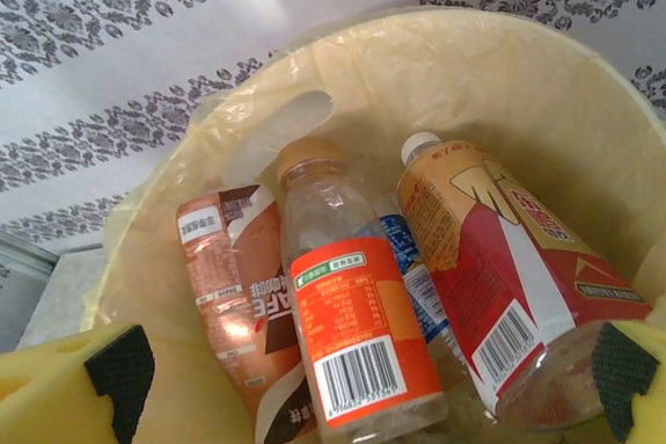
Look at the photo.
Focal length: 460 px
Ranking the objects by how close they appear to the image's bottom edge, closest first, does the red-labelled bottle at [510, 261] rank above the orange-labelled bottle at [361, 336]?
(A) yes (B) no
B

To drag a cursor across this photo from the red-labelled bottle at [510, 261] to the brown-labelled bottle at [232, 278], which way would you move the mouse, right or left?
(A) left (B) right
A

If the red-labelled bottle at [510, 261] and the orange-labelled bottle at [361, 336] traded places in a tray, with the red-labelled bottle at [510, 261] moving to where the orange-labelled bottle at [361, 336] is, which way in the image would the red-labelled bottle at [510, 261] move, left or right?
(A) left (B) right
A

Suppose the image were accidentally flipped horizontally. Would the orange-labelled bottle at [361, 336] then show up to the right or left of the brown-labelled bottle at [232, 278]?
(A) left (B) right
A

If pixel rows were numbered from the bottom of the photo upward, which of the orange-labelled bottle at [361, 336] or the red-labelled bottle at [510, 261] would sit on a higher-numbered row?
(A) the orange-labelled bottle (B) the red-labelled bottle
B

